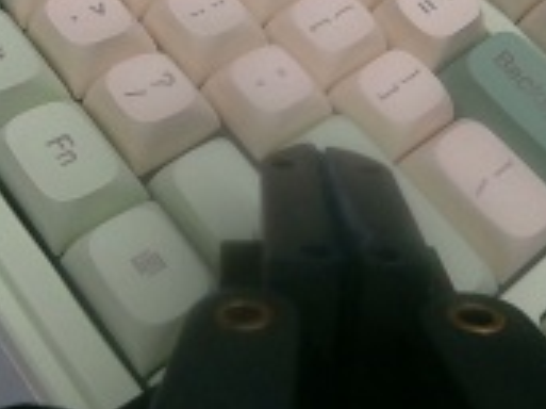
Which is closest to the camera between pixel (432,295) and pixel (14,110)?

Pixel (432,295)

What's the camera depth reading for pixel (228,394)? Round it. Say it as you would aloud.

Six centimetres

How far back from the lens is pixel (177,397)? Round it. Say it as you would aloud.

Six centimetres

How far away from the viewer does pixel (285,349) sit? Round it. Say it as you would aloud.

Seven centimetres

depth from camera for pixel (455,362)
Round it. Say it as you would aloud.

Six centimetres

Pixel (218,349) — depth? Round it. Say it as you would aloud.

Seven centimetres

